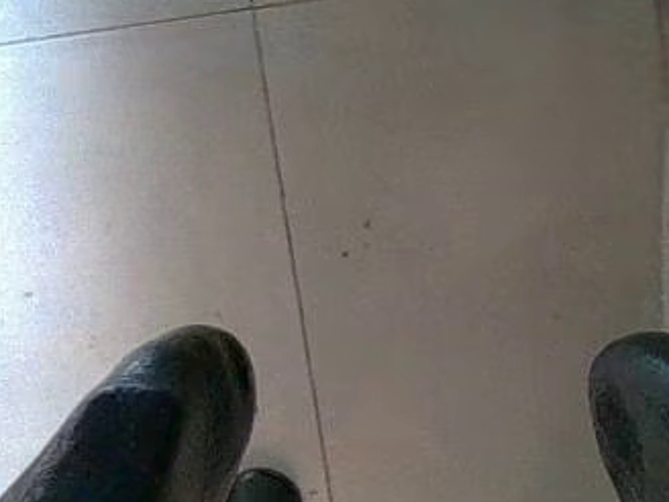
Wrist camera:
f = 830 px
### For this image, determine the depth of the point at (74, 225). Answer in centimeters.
About 64.7 centimetres

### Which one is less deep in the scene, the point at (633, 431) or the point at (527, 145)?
The point at (633, 431)

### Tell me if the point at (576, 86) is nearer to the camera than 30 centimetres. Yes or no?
No

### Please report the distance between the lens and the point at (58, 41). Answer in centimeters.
About 65.2 centimetres

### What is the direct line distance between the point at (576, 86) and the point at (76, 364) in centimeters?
About 45.2 centimetres

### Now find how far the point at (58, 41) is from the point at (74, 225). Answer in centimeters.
About 14.4 centimetres

